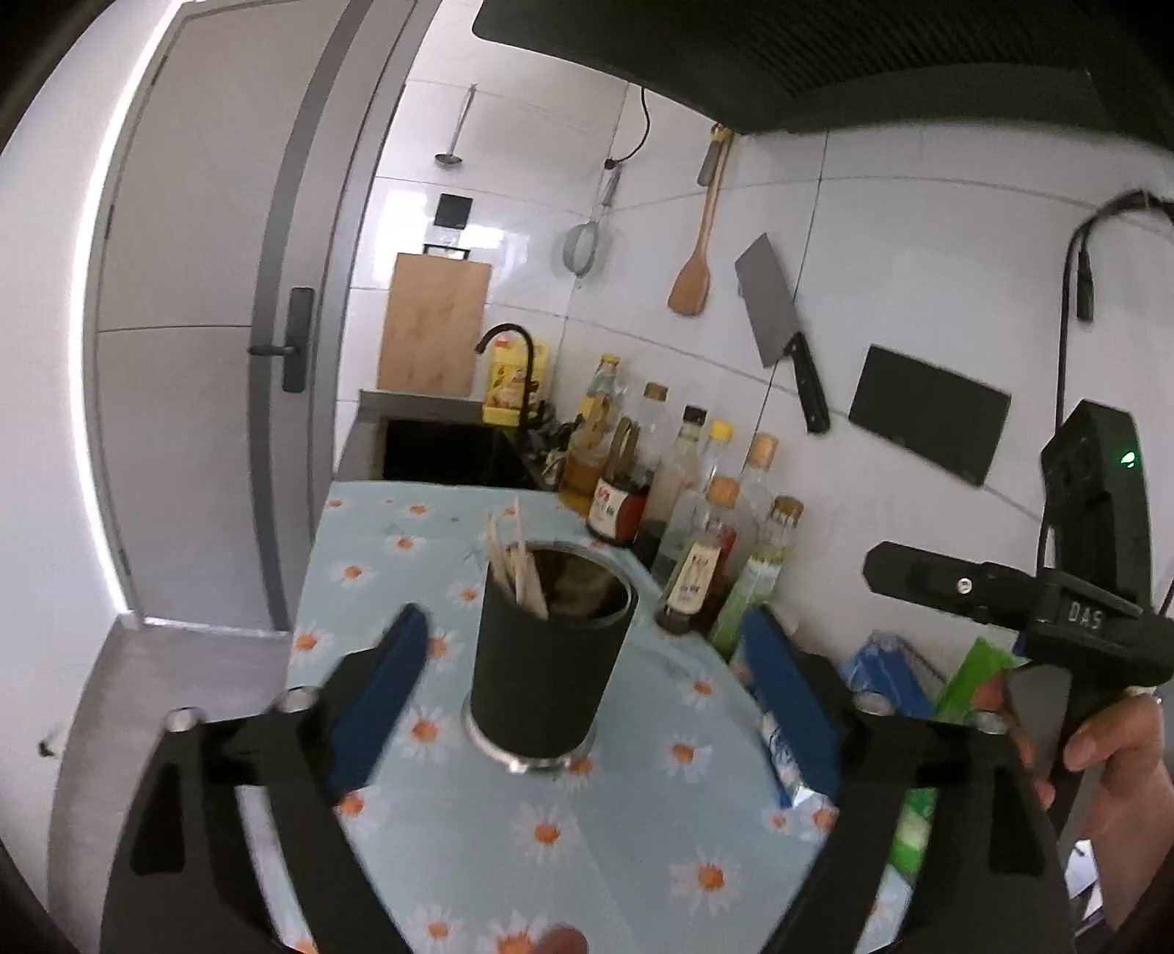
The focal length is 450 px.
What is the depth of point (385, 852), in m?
0.214
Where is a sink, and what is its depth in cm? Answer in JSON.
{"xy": [448, 456], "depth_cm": 115.6}
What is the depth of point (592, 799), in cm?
30.4
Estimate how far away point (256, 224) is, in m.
0.774
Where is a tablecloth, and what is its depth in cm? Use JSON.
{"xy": [646, 830], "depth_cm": 28.3}
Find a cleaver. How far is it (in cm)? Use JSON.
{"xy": [778, 323], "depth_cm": 51.1}
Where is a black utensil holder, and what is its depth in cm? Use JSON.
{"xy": [547, 665], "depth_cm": 27.7}
